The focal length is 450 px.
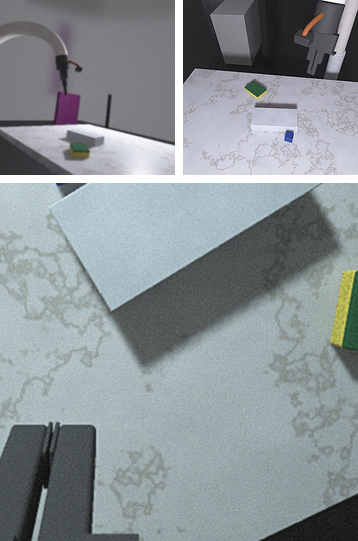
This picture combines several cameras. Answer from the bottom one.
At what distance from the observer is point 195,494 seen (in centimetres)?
41.9

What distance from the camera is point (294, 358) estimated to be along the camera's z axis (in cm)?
41.2

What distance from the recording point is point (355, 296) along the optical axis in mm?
383

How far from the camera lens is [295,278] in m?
0.399

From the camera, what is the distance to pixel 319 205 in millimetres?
391

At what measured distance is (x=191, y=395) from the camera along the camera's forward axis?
15.84 inches

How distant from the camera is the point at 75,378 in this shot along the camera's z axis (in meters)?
0.382
